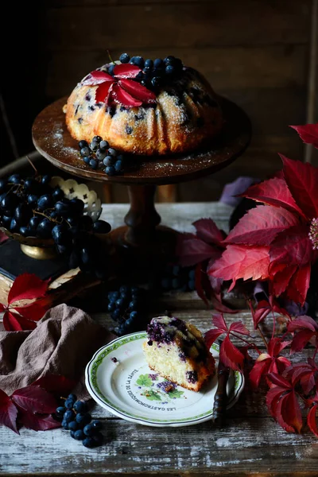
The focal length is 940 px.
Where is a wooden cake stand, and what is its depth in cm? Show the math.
Position in the image: (143, 172)
Endpoints: (40, 153), (240, 154)
Span in pixels = √((240 - 40)² + (154 - 153)²) = 200 px
True span ≈ 27.9 cm
Depth = focal length · true span / span in pixels = 940 · 27.9 / 200 = 131.1 cm
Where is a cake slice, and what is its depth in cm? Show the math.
Position in the image: (178, 352)
Endpoints: (150, 322), (204, 381)
Span in pixels = √((204 - 150)² + (381 - 322)²) = 80 px
True span ≈ 9.8 cm
Depth = focal length · true span / span in pixels = 940 · 9.8 / 80 = 115.2 cm
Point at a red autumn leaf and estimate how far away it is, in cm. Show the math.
Position in the image: (261, 225)
Endpoints: (224, 240), (292, 214)
Span in pixels = √((292 - 224)² + (240 - 214)²) = 73 px
True span ≈ 9.4 cm
Depth = focal length · true span / span in pixels = 940 · 9.4 / 73 = 121.0 cm
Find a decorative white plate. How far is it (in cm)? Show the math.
Position in the image: (144, 389)
Endpoints: (87, 370), (230, 406)
Span in pixels = √((230 - 87)² + (406 - 370)²) = 147 px
True span ≈ 17.9 cm
Depth = focal length · true span / span in pixels = 940 · 17.9 / 147 = 114.5 cm
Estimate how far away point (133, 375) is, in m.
1.17
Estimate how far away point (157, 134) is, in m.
1.25
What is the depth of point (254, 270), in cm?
121.0
